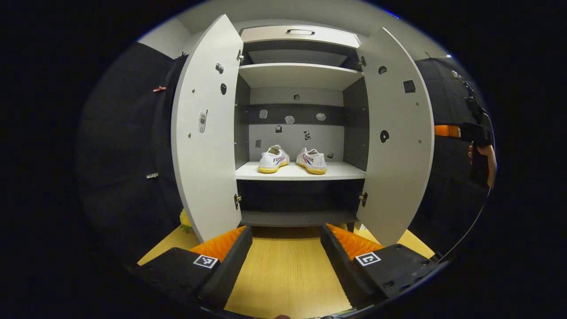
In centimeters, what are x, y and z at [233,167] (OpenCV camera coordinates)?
(-16.1, 1.8, 43.2)

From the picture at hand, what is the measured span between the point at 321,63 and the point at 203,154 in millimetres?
743

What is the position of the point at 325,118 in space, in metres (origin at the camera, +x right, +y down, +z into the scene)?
(0.216, -0.255, 0.680)

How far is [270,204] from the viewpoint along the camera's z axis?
0.61 metres

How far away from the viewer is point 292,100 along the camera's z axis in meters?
0.67

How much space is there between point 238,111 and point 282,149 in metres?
0.31

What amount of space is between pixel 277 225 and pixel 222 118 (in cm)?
43.1

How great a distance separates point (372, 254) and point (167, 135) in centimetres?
111.1

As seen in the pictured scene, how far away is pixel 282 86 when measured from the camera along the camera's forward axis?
635mm

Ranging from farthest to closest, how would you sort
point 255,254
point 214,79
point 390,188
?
point 255,254
point 390,188
point 214,79

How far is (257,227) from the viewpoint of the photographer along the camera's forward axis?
1.944 feet

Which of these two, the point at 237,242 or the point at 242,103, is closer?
the point at 237,242

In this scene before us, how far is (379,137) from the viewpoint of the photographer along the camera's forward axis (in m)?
0.36

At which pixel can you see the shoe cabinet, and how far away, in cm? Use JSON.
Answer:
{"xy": [299, 75], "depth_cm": 49.0}

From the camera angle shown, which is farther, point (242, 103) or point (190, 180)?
point (242, 103)

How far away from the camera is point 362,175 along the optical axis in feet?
1.48

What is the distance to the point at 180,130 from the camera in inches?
7.20

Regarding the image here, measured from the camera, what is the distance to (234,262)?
8.0 cm
